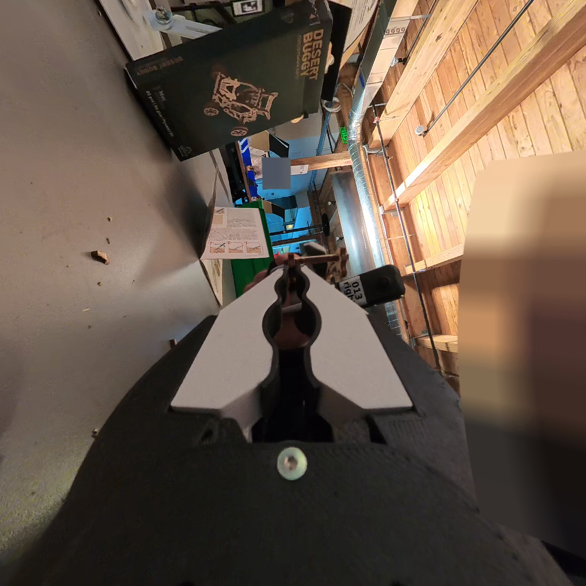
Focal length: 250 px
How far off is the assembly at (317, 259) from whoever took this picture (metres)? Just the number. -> 0.16
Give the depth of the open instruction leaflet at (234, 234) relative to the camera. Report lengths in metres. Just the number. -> 0.36
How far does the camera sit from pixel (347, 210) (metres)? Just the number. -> 4.98
